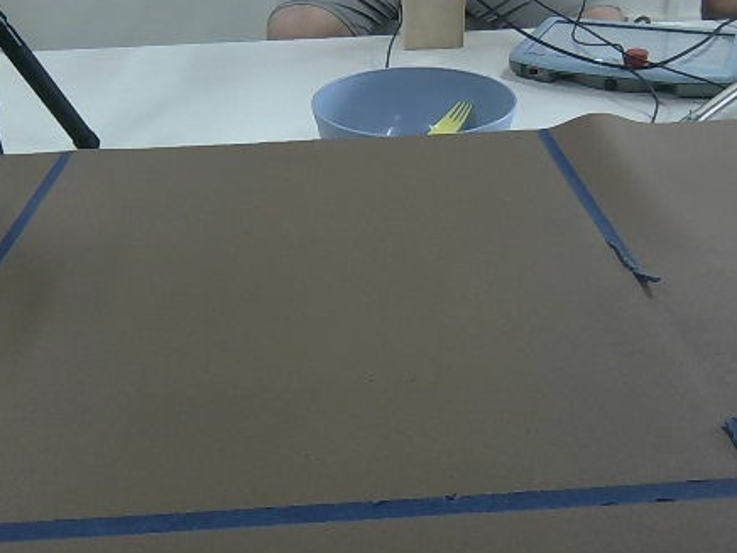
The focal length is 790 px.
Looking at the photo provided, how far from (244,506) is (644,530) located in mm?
164

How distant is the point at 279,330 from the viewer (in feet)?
1.432

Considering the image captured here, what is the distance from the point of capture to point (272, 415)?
1.245ft

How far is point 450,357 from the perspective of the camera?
412 mm

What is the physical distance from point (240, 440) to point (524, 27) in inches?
46.81

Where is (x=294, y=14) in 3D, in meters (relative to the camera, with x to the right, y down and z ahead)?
(-0.124, -0.441, 1.325)

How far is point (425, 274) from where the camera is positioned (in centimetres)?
48.1

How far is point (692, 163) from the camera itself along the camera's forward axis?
605mm

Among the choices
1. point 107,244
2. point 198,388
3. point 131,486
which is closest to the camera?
point 131,486

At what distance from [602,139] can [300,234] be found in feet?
0.892

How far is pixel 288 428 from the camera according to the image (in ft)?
1.218

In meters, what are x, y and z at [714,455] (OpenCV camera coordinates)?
(0.153, 0.080, 0.350)

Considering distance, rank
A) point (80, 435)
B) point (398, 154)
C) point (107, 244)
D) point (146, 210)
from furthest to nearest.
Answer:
point (398, 154)
point (146, 210)
point (107, 244)
point (80, 435)

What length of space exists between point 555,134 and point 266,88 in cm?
53.7

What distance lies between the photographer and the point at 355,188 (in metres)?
0.584

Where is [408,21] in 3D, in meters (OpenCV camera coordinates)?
(0.060, -0.387, 1.194)

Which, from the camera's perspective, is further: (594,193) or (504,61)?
(504,61)

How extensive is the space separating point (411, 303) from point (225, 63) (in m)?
0.834

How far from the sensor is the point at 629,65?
1014 millimetres

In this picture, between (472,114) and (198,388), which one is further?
(472,114)

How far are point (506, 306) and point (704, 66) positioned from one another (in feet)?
2.398

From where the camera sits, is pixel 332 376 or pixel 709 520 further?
pixel 332 376

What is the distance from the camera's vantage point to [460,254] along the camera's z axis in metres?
0.501
